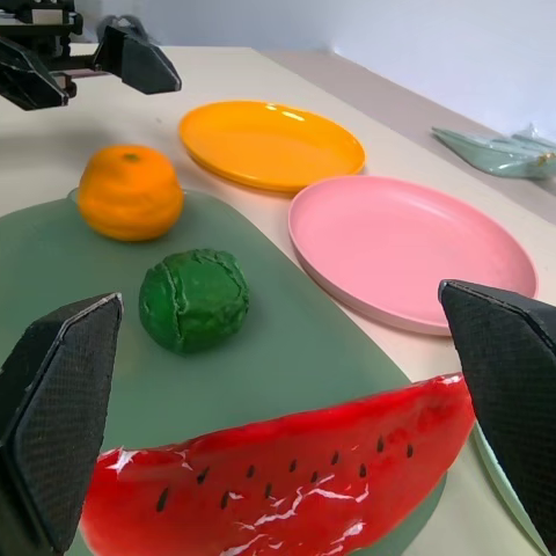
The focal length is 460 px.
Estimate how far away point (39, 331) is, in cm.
7.4
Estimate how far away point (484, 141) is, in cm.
58.7
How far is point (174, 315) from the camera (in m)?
0.238
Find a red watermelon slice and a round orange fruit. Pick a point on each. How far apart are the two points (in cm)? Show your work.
Red watermelon slice: pixel (313, 483), depth ≈ 16.0 cm
Round orange fruit: pixel (130, 194), depth ≈ 30.5 cm
Gap in the image plane ≈ 16.1 cm
Depth gap = 30.5 - 16.0 = 14.5 cm
Distance = √(gap in the image plane² + depth gap²) = √(16.1² + 14.5²) = 21.7 cm
